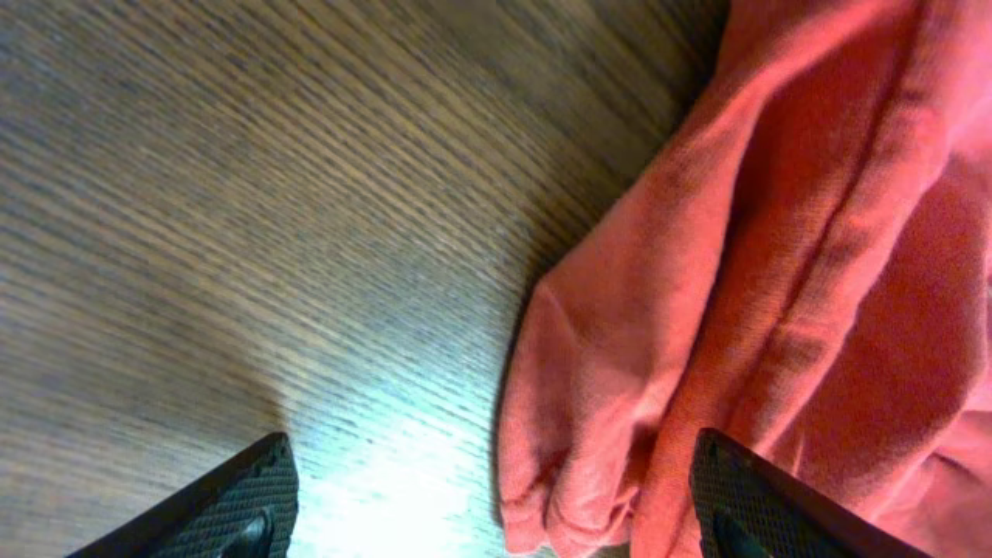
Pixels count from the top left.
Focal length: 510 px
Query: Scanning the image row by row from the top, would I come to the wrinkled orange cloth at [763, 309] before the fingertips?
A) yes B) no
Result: A)
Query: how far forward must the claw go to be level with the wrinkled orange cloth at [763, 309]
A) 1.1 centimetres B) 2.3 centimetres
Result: A)
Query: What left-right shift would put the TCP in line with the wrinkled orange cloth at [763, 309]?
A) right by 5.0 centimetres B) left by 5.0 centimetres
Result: A)
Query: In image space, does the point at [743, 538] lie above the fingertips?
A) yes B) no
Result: B)
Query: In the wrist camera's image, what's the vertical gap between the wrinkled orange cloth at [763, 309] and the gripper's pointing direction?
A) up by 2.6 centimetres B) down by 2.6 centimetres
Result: A)
